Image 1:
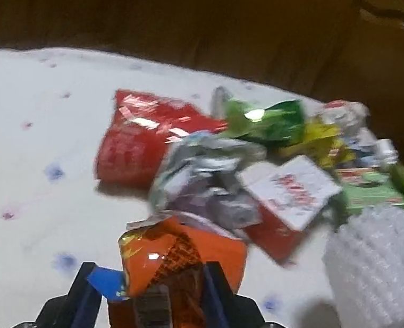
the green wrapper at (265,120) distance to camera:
27.7 centimeters.
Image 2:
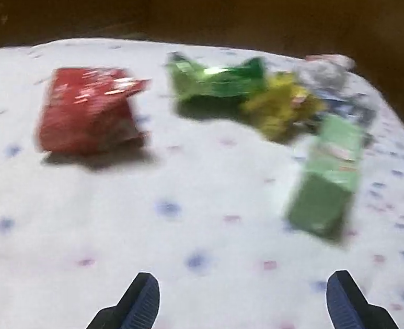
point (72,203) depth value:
20.1 centimeters.
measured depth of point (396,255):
19.9 centimeters.
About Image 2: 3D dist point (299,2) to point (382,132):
65.1 centimeters.
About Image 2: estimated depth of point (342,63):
30.8 centimeters.
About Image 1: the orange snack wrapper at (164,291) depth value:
11.8 centimeters.
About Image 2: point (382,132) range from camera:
31.7 centimeters.
